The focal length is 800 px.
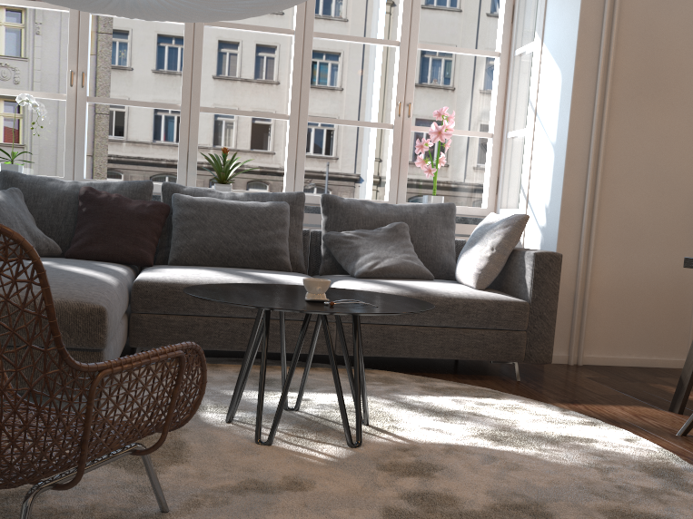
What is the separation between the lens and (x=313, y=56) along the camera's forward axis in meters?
58.1

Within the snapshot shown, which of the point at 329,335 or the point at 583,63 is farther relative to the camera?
the point at 583,63

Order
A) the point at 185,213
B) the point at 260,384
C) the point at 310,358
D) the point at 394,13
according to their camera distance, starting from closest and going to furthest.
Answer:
1. the point at 260,384
2. the point at 310,358
3. the point at 185,213
4. the point at 394,13

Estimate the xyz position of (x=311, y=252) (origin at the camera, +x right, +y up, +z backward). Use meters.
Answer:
(-0.21, 0.04, -4.72)

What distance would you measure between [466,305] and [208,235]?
4.66 feet

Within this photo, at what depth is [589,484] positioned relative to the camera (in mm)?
2371

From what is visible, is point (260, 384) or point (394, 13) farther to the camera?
point (394, 13)

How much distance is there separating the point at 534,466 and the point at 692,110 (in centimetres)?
300

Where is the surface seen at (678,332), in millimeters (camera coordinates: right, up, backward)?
(1956, -433, -4777)

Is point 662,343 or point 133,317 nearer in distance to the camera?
point 133,317

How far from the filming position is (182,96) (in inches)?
199

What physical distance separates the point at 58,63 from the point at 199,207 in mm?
59056

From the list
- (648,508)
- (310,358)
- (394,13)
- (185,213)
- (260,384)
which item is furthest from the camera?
(394,13)

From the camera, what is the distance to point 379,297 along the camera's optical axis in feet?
9.42

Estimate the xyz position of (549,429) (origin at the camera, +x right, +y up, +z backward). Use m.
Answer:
(0.76, -0.64, -2.99)

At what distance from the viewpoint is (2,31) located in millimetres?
57853

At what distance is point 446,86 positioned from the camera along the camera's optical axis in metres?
54.5

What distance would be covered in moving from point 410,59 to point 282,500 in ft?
12.7

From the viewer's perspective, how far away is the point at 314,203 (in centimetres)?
526

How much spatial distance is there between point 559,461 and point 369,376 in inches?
53.2

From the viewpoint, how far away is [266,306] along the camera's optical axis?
233 centimetres

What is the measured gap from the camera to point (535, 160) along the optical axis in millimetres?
4959

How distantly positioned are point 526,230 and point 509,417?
2.10 m
